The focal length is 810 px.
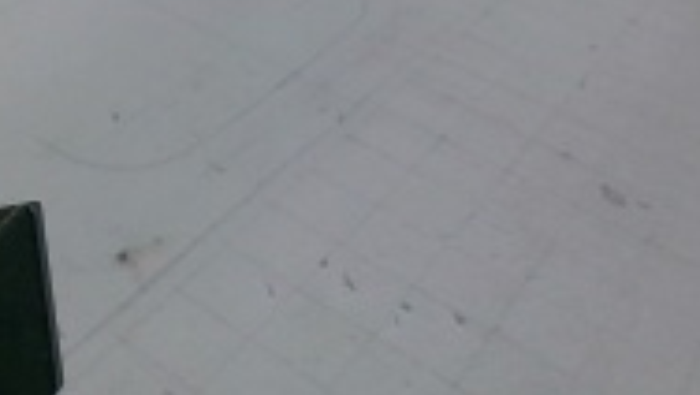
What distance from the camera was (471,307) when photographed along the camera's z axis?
0.695 ft

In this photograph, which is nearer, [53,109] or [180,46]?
[53,109]

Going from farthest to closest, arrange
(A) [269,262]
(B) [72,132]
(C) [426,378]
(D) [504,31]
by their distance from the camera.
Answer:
(D) [504,31] → (B) [72,132] → (A) [269,262] → (C) [426,378]

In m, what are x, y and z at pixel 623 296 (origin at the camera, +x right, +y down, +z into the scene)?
(0.075, 0.027, 0.220)

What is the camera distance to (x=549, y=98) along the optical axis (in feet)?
0.926

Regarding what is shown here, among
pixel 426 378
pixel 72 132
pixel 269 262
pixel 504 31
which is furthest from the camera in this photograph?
pixel 504 31

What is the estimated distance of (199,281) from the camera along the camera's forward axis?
0.208 metres

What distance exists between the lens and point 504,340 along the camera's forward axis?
0.205 m

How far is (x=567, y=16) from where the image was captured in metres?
0.324

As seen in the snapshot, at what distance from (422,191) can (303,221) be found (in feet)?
0.125

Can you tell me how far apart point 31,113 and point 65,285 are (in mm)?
71

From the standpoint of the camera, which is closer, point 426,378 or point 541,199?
point 426,378

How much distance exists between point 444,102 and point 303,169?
0.061 metres

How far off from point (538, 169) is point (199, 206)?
106mm

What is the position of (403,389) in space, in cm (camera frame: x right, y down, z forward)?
(1.3, 4.5, 19.2)

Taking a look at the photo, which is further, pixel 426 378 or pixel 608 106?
pixel 608 106

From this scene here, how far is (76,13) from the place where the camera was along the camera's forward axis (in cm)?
28.9

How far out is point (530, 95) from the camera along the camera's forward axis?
282 millimetres

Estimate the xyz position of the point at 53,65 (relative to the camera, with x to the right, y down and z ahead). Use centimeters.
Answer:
(-9.7, -4.3, 26.6)

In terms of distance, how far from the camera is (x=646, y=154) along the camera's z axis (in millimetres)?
265

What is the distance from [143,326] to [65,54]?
4.63 inches

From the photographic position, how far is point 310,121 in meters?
0.259
